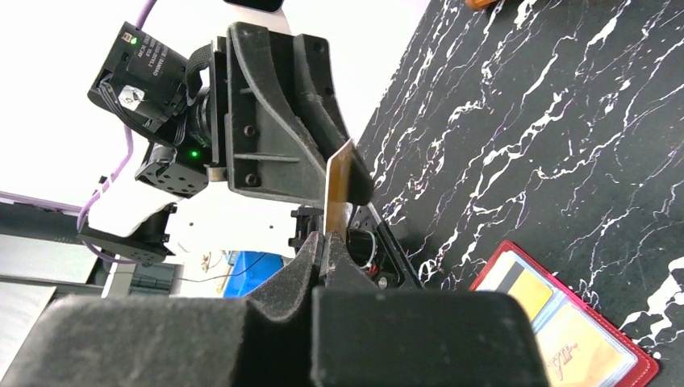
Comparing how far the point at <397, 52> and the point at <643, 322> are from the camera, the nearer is the point at <643, 322>.
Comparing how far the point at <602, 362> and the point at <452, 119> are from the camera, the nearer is the point at <602, 362>.
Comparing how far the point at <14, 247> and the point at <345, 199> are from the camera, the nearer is the point at <345, 199>.
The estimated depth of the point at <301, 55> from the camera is 8 inches.
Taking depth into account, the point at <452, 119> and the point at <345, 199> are 15 inches apart.
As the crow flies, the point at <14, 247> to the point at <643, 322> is 133 inches.
